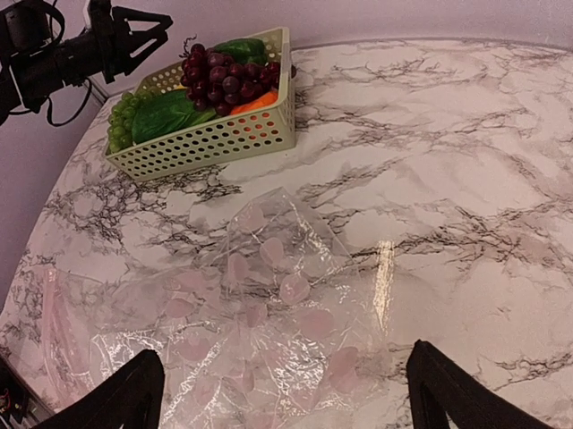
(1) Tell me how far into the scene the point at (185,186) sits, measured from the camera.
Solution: 0.431m
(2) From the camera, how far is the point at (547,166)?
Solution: 0.263m
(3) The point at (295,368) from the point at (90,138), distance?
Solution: 0.705m
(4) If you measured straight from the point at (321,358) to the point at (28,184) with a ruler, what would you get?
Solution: 0.793m
